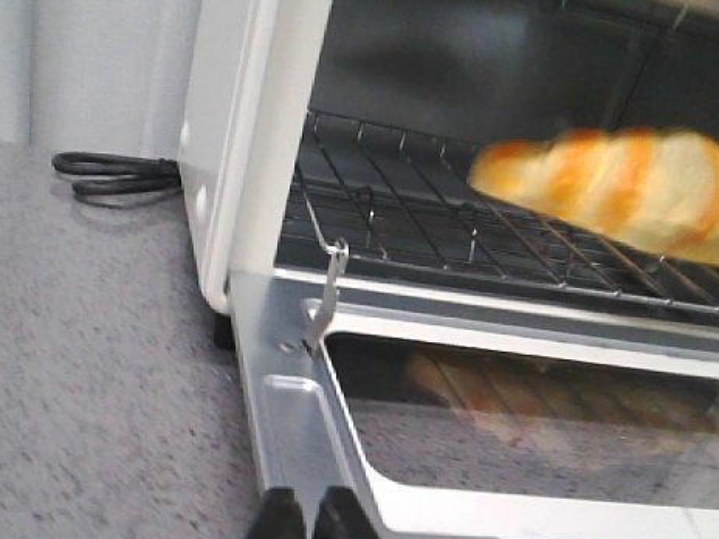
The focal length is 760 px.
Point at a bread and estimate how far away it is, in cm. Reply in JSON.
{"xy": [660, 191], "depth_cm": 31.6}
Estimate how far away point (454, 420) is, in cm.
31.6
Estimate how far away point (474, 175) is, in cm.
34.5
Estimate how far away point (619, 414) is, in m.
0.350
